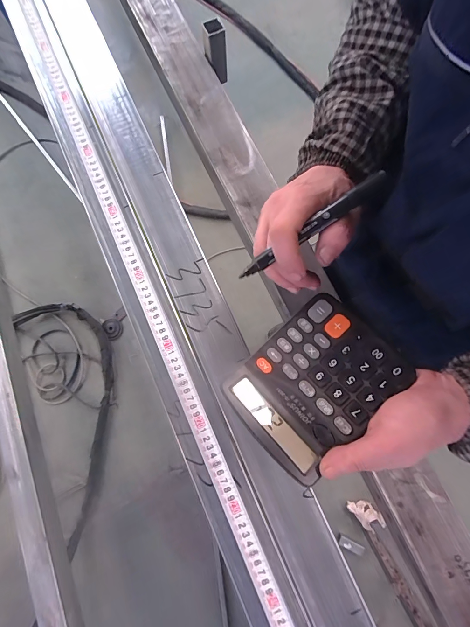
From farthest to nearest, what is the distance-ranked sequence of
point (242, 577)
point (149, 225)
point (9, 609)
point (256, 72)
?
point (256, 72) > point (9, 609) > point (149, 225) > point (242, 577)

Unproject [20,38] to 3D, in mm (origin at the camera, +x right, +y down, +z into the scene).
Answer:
(-324, -415, 483)

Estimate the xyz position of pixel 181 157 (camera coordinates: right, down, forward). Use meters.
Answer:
(-0.232, -0.677, 1.390)

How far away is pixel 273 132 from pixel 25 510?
1583mm

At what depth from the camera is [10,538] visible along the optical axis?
1175 millimetres

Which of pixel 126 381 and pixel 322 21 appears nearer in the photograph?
pixel 126 381

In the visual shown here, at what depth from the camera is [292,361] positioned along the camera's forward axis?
11.99 inches

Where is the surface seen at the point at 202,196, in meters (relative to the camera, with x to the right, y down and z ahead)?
(-0.141, -0.510, 1.389)

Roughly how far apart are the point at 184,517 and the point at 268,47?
6.703 feet

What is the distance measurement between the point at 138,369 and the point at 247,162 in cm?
99.3

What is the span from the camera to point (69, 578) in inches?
43.28

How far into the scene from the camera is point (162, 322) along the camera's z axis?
0.401 meters

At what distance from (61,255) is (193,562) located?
1.331 meters

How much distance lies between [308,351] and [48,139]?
5.604 feet

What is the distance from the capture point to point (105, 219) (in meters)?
0.429

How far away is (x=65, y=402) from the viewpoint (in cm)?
124.6

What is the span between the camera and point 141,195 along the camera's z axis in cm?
43.6

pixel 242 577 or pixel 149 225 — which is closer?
pixel 242 577

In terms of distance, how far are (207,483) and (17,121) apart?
1.830 meters

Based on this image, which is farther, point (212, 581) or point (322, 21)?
point (322, 21)

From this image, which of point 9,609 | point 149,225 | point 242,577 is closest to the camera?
point 242,577

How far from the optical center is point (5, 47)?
1.513 metres

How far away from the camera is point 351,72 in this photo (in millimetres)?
308
